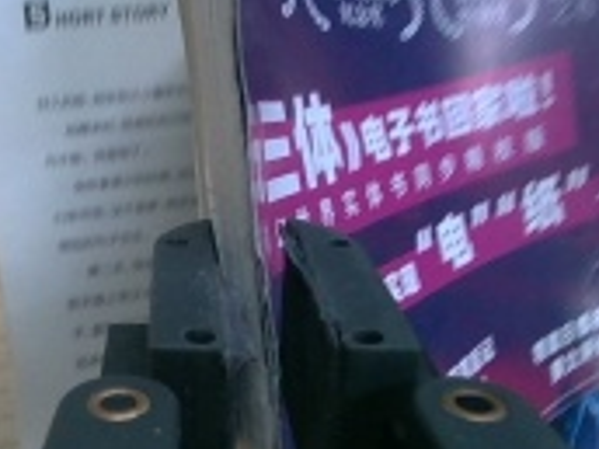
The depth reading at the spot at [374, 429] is 0.077 m.
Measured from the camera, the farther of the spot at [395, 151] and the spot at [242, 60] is the spot at [395, 151].
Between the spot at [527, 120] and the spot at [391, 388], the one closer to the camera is the spot at [391, 388].
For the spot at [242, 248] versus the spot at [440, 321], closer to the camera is the spot at [242, 248].
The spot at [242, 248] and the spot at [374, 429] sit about 0.031 m from each other.
